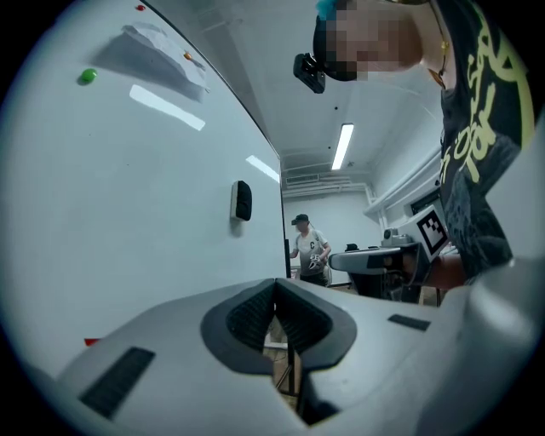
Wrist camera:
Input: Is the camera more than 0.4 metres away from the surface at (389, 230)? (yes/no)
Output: no
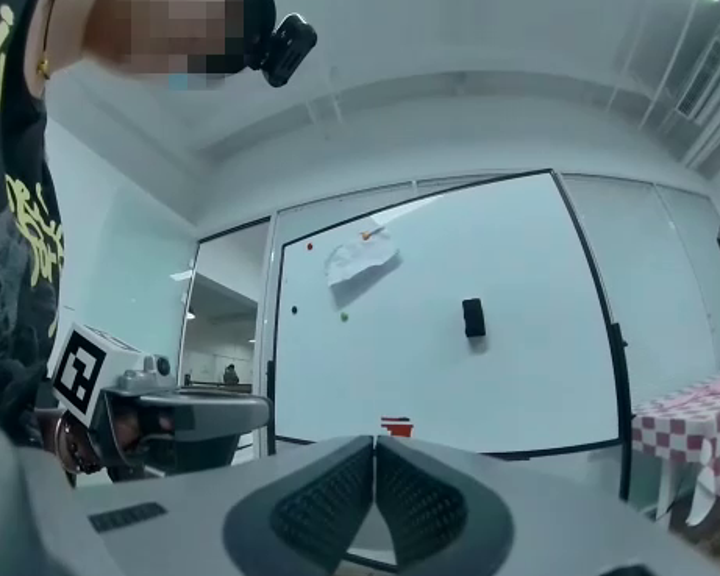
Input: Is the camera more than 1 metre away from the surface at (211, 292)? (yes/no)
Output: yes
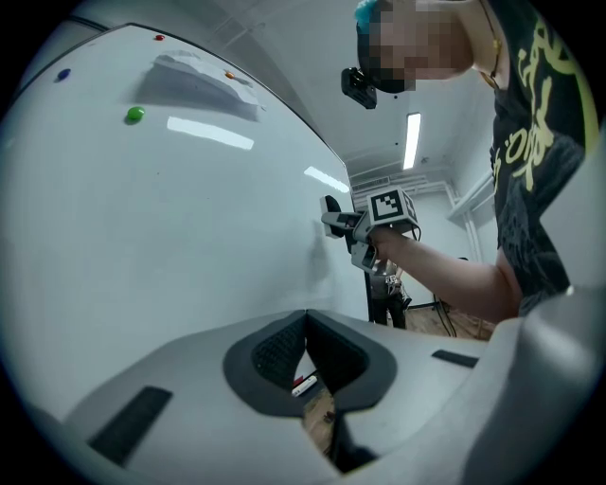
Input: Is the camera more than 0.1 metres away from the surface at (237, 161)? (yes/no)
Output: yes
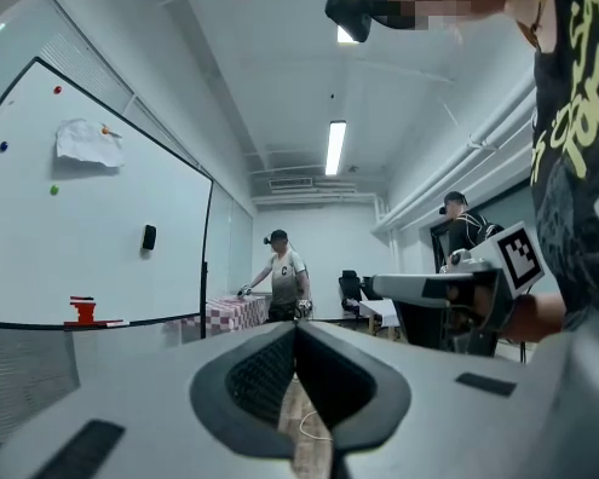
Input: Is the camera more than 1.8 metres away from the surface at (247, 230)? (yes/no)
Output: yes
